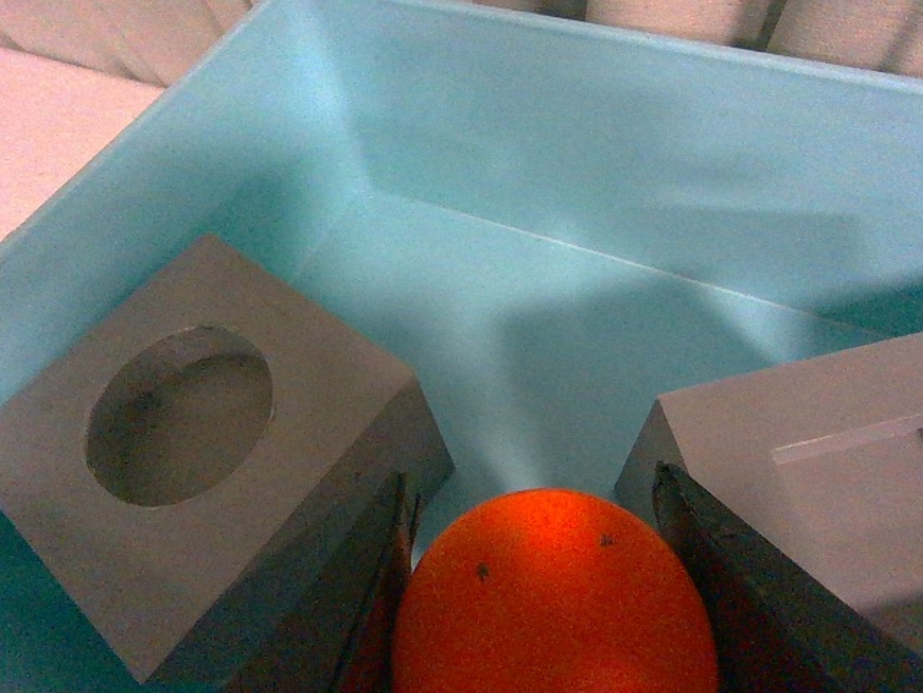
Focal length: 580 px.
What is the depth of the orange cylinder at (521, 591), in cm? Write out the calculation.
True size ≈ 4.1 cm
Edges: (405, 591), (697, 591)
Size in the image = 697 − 405 = 292 px
Distance from the camera = focal length × true size ÷ size in the image = 580 × 4.1 ÷ 292 = 8.1 cm
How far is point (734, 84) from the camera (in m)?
0.18
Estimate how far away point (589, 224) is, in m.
0.25
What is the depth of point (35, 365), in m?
0.17
